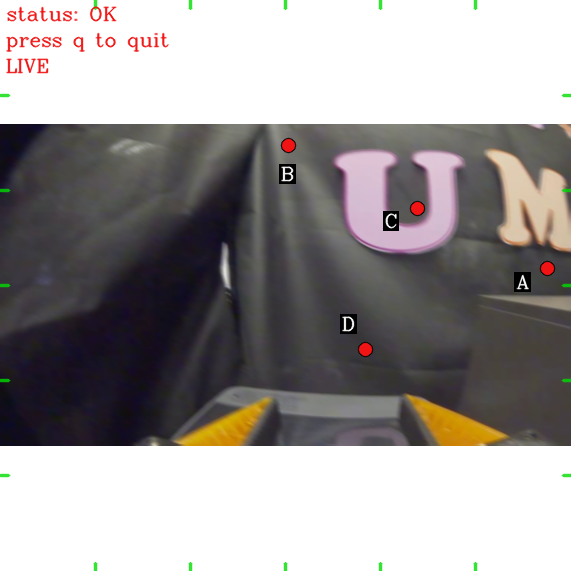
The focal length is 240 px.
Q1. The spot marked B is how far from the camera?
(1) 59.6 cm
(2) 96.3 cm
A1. (1) 59.6 cm

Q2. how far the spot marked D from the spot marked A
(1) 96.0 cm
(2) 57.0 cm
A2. (2) 57.0 cm

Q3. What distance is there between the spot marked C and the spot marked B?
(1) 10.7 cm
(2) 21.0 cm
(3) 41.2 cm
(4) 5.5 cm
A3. (3) 41.2 cm

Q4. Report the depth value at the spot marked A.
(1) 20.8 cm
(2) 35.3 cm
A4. (2) 35.3 cm

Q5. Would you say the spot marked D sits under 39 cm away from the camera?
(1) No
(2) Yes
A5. (1) No

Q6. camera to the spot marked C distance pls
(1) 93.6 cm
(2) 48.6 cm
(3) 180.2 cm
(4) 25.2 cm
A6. (2) 48.6 cm

